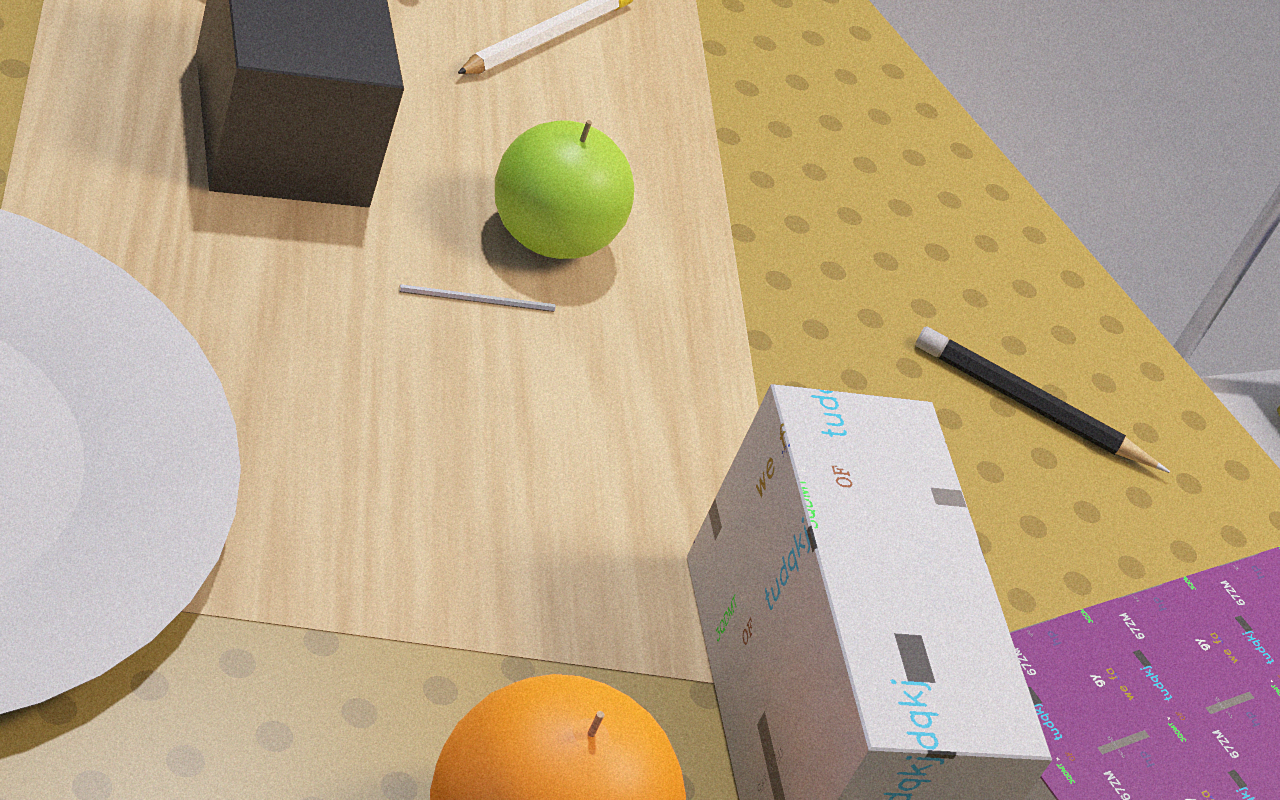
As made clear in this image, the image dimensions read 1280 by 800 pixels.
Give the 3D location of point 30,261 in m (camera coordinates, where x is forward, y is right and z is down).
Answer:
(0.833, -0.232, -0.053)

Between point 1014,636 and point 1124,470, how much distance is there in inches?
6.43

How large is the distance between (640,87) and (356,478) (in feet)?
1.03

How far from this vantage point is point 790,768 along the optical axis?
73.1 cm

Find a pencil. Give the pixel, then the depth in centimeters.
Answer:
(1032,397), 97.0 centimeters

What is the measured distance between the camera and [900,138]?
1.10 meters

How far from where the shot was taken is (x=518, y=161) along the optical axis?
917 mm

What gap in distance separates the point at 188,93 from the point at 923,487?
38.5 cm

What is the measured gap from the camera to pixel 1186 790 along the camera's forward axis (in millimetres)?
803

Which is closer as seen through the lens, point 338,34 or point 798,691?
point 798,691

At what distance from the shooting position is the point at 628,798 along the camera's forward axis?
669mm

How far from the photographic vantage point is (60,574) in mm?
741

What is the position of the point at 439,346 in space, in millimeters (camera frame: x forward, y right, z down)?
(888, -81, -22)

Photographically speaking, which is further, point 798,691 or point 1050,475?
point 1050,475

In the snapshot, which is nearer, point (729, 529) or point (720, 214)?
point (729, 529)

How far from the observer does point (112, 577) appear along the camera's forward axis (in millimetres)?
743

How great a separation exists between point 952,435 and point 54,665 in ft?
1.34

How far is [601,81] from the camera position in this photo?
3.449 feet
